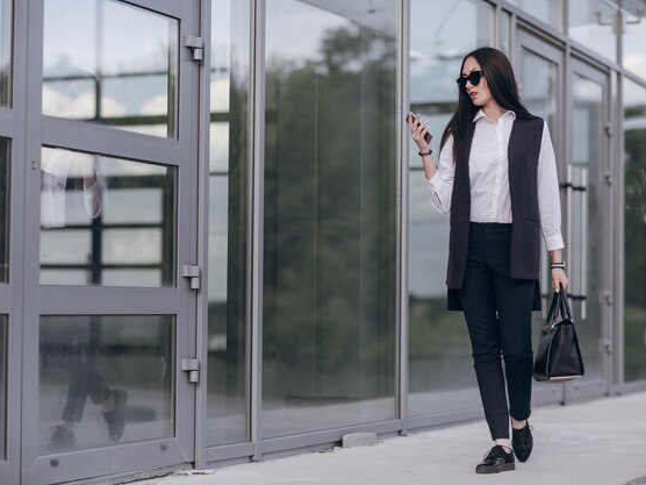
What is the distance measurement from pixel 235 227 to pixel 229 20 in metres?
0.82

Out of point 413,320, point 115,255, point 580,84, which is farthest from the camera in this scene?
point 580,84

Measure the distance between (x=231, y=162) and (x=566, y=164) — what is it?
3906 millimetres

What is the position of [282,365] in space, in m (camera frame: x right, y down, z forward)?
(-0.17, 0.51, 5.41)

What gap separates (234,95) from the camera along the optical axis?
5.12 m

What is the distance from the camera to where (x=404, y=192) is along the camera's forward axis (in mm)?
6437

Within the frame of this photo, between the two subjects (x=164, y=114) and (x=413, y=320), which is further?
(x=413, y=320)

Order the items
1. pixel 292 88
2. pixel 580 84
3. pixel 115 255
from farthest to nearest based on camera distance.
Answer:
pixel 580 84 > pixel 292 88 > pixel 115 255

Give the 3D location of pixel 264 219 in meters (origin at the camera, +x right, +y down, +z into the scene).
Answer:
(-0.24, -0.09, 5.26)

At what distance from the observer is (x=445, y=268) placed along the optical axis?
22.7ft

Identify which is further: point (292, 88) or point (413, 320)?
point (413, 320)

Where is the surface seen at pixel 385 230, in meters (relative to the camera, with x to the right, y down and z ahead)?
(0.30, -0.06, 6.32)

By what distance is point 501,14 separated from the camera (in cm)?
756

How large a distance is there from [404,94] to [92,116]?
7.74 ft

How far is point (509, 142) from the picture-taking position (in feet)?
16.0

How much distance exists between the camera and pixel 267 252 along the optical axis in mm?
5295

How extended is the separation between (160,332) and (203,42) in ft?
3.62

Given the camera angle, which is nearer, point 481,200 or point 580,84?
point 481,200

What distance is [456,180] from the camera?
4.94 meters

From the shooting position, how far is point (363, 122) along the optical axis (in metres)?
6.13

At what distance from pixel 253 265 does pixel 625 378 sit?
525 centimetres

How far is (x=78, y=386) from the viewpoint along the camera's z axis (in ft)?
14.2

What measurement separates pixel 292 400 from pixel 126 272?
1.20m
